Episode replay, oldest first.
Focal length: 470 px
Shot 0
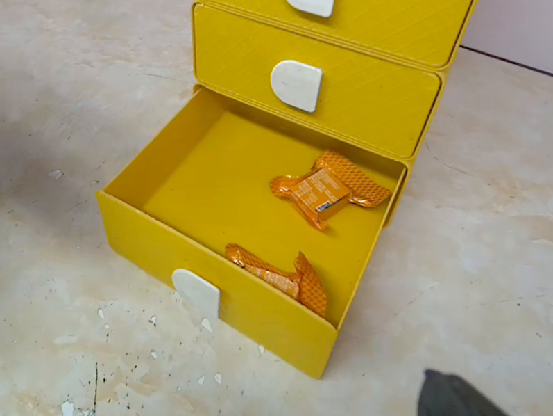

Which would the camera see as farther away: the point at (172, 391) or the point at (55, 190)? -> The point at (55, 190)
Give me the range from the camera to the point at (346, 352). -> 355 millimetres
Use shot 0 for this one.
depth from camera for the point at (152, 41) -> 566 millimetres
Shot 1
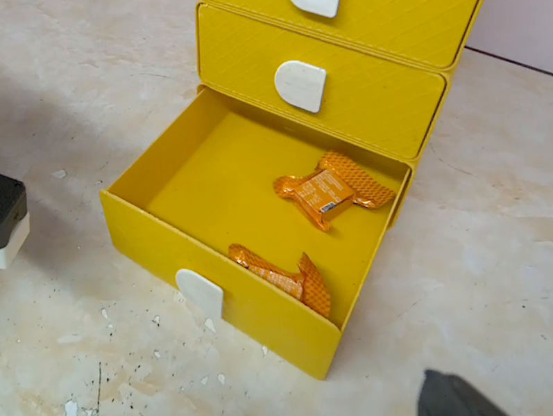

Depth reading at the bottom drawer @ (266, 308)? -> 315 millimetres
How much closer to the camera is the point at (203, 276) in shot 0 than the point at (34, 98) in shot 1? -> 149 millimetres
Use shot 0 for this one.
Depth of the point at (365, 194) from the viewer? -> 419 millimetres
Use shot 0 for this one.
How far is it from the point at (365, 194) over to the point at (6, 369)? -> 303 millimetres
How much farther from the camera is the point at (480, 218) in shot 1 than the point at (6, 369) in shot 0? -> 134 millimetres
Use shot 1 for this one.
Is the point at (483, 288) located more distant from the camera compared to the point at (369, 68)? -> Yes
